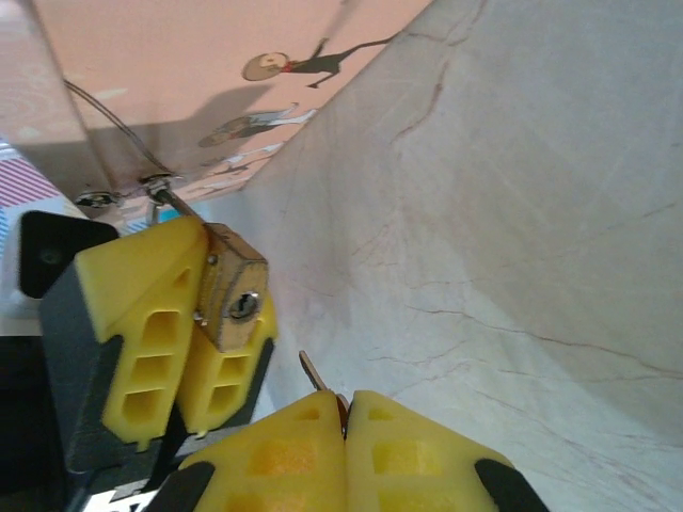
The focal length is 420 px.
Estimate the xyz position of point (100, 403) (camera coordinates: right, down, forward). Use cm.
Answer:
(-6.1, 3.8, 10.8)

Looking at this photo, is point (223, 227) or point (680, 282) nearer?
point (680, 282)

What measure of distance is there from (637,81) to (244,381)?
0.129m

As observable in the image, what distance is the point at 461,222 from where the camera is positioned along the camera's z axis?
101mm

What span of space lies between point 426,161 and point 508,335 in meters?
0.047

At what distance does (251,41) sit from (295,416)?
2.78 inches

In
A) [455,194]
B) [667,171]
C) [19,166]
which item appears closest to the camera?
[667,171]

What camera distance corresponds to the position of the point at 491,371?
0.110 meters

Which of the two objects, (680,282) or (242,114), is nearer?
(680,282)

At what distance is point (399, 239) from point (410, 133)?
0.033 m

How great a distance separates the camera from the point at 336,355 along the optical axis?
0.210m

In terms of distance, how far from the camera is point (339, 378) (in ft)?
0.713

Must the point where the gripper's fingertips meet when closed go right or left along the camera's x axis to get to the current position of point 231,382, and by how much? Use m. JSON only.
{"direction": "left", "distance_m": 0.036}

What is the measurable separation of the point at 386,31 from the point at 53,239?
162 millimetres

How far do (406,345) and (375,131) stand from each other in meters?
0.072

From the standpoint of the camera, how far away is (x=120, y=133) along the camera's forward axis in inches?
4.01

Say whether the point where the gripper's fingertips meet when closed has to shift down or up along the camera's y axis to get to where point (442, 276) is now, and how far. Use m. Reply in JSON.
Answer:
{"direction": "up", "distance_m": 0.030}

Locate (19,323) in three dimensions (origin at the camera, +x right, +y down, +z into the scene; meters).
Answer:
(-0.128, 0.027, 0.168)

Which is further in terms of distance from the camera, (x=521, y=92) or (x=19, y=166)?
(x=19, y=166)

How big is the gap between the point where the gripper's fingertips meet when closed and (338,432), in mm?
21

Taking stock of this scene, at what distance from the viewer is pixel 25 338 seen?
0.147 m

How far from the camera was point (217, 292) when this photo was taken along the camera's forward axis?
11.5 cm

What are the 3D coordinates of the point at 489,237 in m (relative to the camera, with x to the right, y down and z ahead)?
(0.035, -0.005, 0.095)

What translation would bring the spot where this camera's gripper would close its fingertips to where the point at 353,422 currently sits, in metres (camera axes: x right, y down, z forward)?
(0.002, -0.005, -0.018)

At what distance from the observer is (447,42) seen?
8.8 cm

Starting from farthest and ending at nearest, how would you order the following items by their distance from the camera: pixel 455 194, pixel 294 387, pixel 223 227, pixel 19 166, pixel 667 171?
pixel 19 166 > pixel 294 387 > pixel 223 227 > pixel 455 194 > pixel 667 171

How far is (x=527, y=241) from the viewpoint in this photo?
86 millimetres
